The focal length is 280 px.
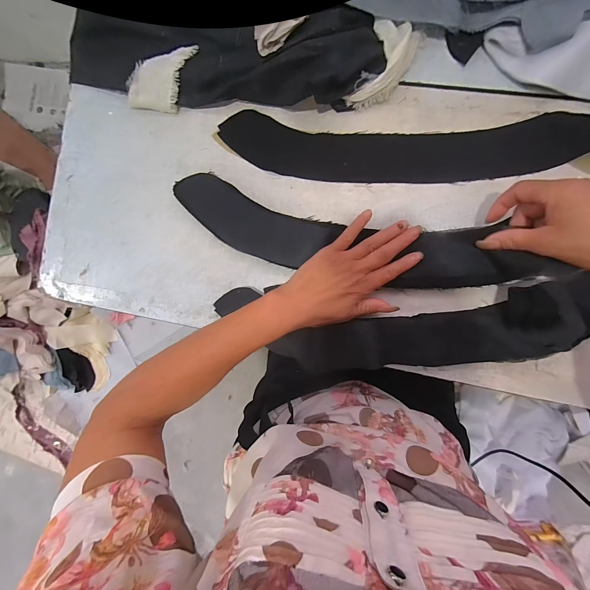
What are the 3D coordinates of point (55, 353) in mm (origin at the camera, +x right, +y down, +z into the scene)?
(-678, 166, 798)

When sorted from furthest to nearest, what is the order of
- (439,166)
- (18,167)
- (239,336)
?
(18,167), (439,166), (239,336)

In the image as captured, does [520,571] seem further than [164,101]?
No

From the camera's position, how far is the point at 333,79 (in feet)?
1.005

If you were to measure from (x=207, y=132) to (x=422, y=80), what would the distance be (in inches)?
10.70

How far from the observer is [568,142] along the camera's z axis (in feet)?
1.004

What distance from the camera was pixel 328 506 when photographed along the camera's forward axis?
0.664 feet

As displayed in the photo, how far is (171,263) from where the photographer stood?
0.374 metres

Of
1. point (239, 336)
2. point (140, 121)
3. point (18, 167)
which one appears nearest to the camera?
point (239, 336)

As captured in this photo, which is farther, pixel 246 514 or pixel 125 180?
pixel 125 180

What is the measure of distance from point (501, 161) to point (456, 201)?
6.9 centimetres

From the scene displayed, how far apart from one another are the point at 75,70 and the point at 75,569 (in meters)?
0.556

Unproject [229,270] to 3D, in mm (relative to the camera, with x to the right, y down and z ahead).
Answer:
(-85, -32, 365)

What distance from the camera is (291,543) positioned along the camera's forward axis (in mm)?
174

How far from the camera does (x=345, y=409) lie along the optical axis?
380 mm

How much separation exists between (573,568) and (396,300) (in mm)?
747

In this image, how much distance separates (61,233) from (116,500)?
0.365 meters

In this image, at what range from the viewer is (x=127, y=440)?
0.771ft

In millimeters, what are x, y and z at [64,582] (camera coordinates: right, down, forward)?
(-123, 153, 150)

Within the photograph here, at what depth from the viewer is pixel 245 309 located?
0.951 feet

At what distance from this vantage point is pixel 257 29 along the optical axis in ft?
0.982

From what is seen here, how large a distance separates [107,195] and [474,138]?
47.2 centimetres

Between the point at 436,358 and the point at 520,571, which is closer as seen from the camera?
the point at 520,571
